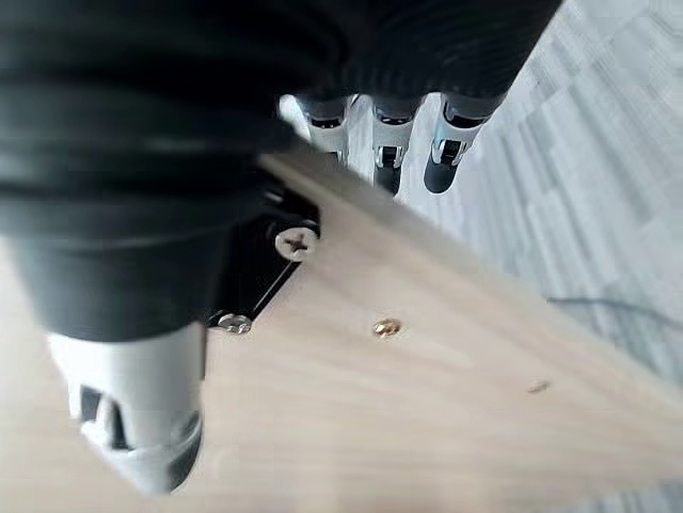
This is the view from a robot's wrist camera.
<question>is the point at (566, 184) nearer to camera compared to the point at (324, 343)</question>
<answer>no</answer>
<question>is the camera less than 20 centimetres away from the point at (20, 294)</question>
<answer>yes</answer>
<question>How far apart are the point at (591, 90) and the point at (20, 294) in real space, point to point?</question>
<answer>approx. 123.5 centimetres</answer>
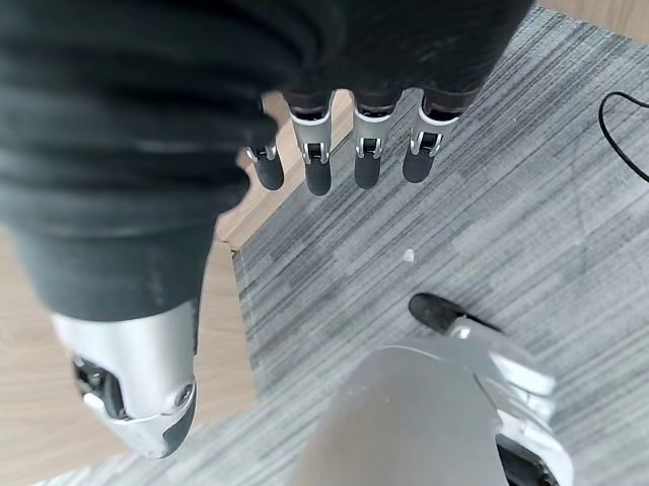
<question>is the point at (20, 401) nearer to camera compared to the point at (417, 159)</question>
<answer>no</answer>
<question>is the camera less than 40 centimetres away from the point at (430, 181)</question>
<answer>no</answer>
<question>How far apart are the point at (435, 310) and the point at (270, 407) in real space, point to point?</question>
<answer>approx. 45.8 centimetres</answer>
